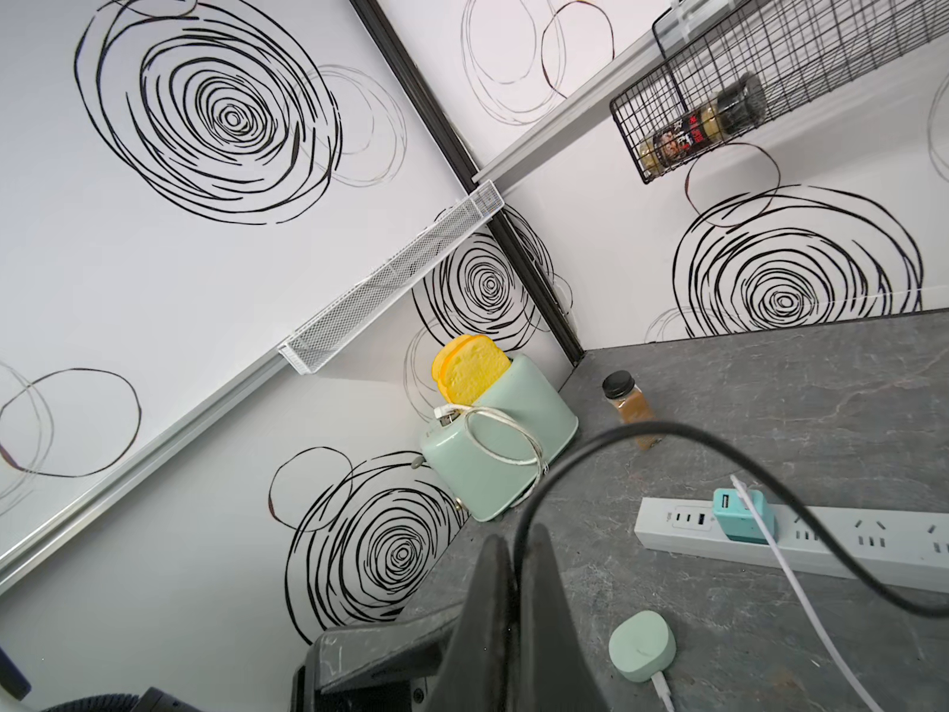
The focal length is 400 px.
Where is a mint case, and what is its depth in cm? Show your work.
Position in the image: (641, 647)
Edge pixels: (614, 664), (670, 628)
Apparent size = sqrt((670 - 614)^2 + (664 - 628)^2) = 67 px
True size ≈ 6.1 cm
Depth = focal length * true size / apparent size = 400 * 6.1 / 67 = 36.4 cm
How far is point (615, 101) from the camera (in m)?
0.56
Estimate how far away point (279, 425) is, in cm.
60.5
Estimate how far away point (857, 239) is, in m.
0.51
